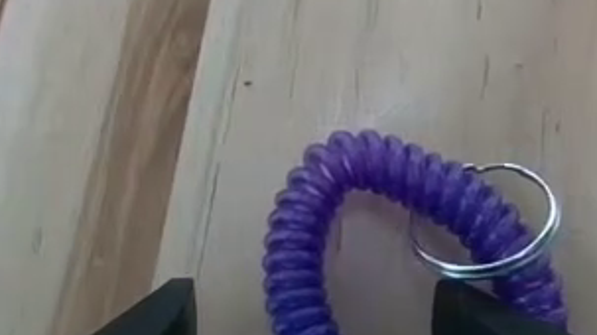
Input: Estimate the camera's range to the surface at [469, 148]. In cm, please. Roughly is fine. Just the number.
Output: 9
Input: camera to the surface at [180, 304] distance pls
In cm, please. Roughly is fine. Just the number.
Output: 8
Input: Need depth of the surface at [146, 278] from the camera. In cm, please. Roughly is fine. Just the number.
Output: 9
